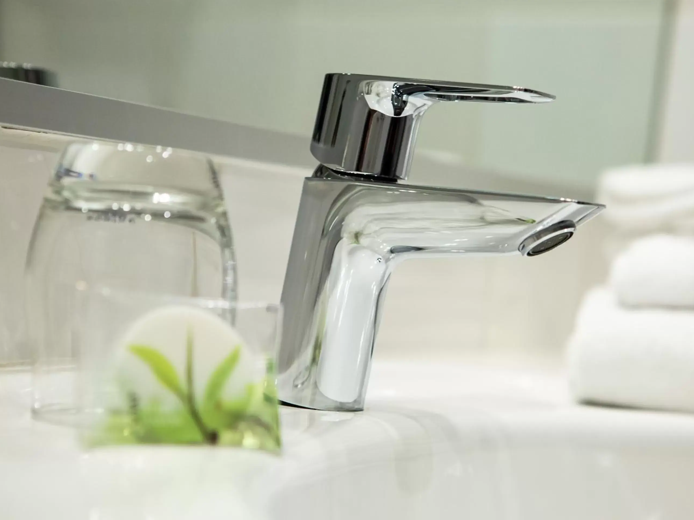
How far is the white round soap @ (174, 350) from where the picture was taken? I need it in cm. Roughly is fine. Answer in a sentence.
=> The white round soap @ (174, 350) appears at a camera distance of 39 cm.
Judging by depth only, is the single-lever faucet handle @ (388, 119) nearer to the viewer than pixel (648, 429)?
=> Yes
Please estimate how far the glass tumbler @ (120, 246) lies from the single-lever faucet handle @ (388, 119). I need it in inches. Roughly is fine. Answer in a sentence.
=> The Euclidean distance from the glass tumbler @ (120, 246) to the single-lever faucet handle @ (388, 119) measures 5 in.
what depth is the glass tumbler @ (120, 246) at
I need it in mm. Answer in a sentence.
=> From the lens, the glass tumbler @ (120, 246) is about 429 mm away.
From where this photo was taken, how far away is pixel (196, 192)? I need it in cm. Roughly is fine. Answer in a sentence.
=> From where the picture was taken, pixel (196, 192) is about 44 cm away.
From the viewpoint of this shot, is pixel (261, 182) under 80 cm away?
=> Yes
